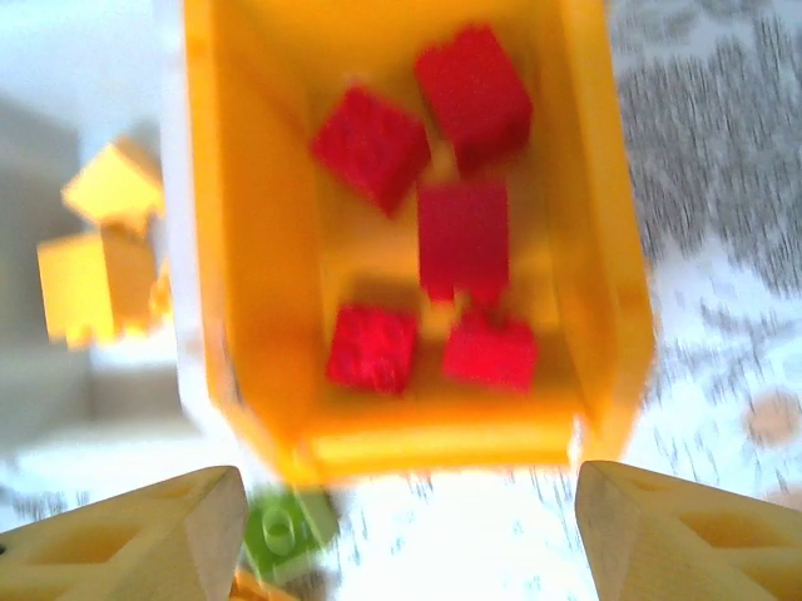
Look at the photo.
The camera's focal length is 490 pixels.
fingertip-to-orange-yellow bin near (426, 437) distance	0.071 meters
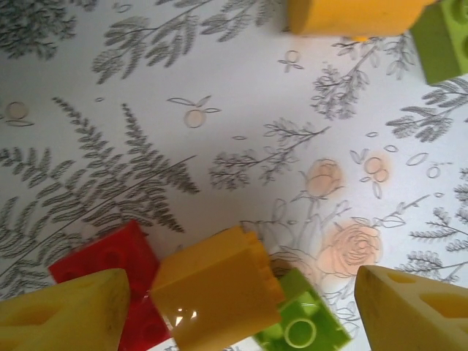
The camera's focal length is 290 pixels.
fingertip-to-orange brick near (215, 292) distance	0.013 meters
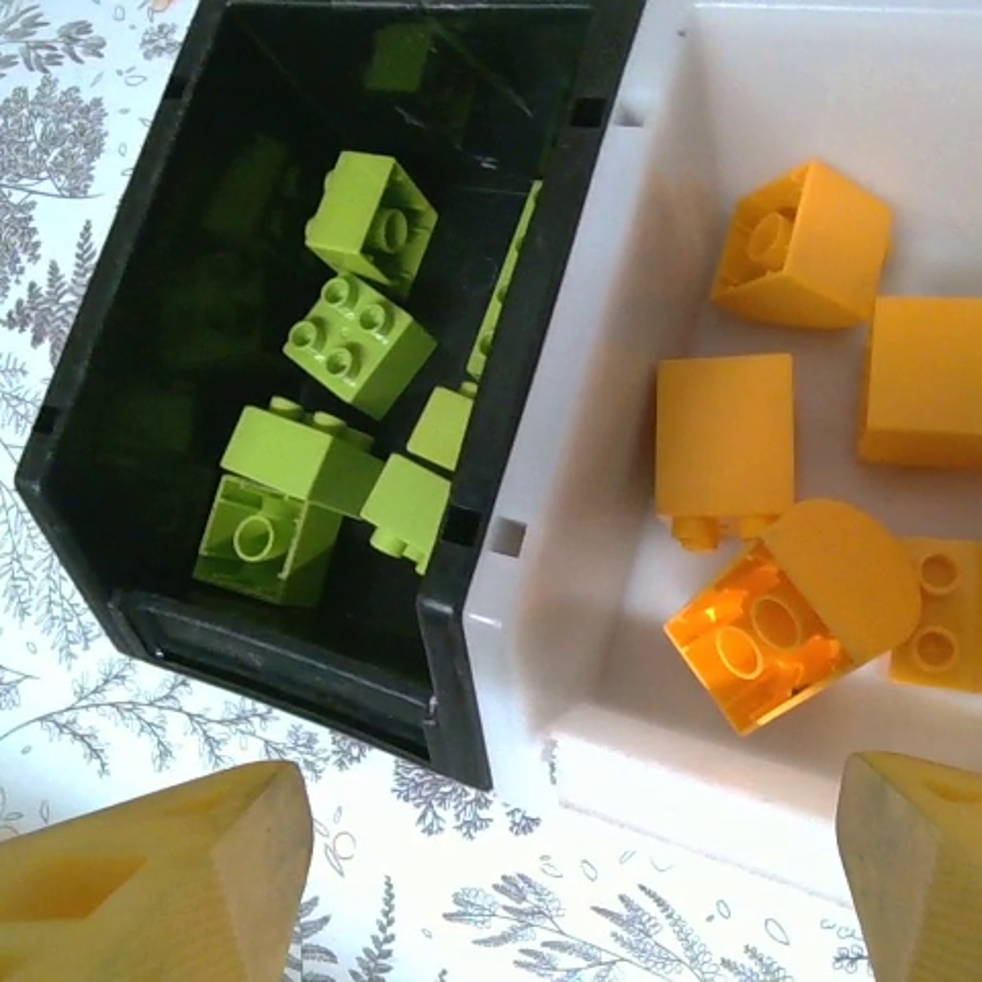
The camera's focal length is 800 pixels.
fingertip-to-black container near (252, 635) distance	0.132 meters
